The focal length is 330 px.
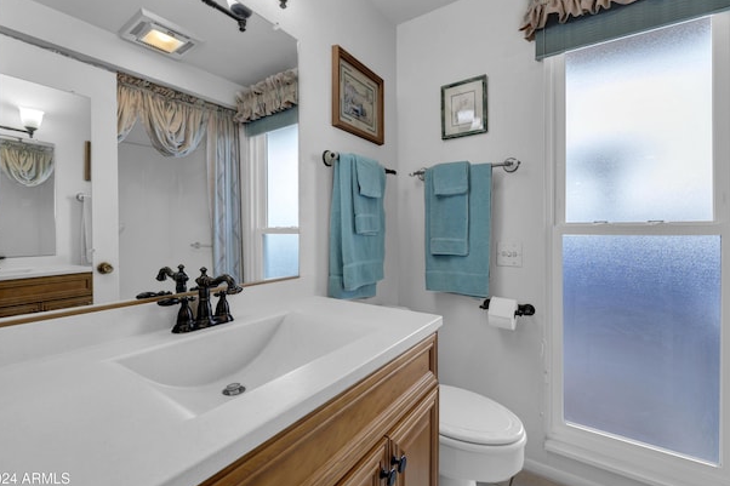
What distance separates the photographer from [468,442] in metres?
1.11

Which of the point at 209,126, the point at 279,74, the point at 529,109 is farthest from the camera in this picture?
the point at 529,109

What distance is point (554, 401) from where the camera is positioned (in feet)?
4.94

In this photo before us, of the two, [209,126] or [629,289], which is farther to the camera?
[629,289]

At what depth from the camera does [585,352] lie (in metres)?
1.45

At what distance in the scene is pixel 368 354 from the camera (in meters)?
0.69

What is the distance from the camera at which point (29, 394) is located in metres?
0.53

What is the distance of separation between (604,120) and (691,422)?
1.27m

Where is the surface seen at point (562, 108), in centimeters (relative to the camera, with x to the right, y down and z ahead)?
(90, -62, 148)

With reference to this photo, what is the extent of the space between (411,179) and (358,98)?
0.55 m

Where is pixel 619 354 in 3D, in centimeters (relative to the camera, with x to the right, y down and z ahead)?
(109, 48, 138)

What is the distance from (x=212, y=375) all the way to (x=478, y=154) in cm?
151

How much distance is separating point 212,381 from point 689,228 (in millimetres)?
1721

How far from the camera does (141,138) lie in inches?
34.8

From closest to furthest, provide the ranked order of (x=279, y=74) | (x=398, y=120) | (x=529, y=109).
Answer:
(x=279, y=74) → (x=529, y=109) → (x=398, y=120)

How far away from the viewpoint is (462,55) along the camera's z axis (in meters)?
1.73

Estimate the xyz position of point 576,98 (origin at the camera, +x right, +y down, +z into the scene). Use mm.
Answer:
(958, -652, 1460)

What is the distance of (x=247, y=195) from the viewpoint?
1.19 metres

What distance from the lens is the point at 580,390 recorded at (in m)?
1.46

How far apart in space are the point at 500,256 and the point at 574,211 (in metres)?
0.38

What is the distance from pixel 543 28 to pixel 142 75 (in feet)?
5.20

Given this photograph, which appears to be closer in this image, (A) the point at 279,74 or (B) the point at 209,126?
(B) the point at 209,126
